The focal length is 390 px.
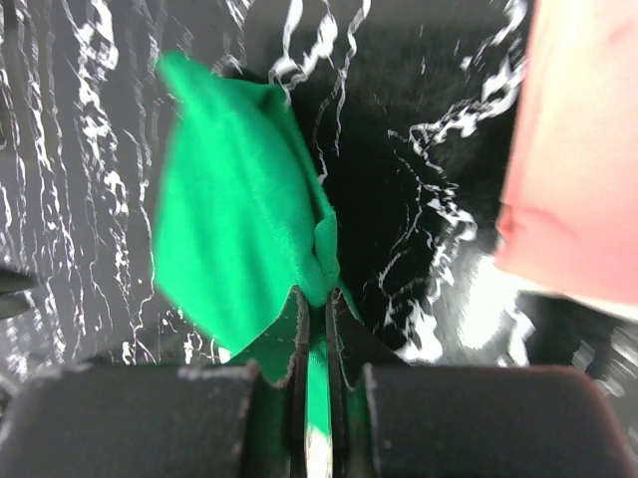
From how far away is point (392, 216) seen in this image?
238 millimetres

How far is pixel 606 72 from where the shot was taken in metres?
0.13

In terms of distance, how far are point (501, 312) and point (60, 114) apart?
443 millimetres

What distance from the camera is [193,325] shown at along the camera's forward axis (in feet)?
1.19

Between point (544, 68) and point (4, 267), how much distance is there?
438mm

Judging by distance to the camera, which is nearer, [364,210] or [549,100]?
[549,100]

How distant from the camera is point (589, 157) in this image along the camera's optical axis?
13.8cm

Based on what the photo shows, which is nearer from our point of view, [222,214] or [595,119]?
[595,119]

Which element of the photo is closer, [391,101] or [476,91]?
[476,91]

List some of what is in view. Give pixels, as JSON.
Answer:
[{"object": "green shirt", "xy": [234, 220]}]

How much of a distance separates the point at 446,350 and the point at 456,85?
15.4 cm

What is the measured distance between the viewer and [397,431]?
0.124 feet

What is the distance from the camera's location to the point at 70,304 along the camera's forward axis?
48.1 cm

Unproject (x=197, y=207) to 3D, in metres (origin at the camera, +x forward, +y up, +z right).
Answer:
(0.253, 0.023, -0.081)

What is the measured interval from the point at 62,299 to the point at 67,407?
0.56 metres

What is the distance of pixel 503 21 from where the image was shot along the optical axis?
0.610ft

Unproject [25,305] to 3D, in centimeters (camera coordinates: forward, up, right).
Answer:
(34.9, -5.6, -26.9)

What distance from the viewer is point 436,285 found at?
0.23 meters
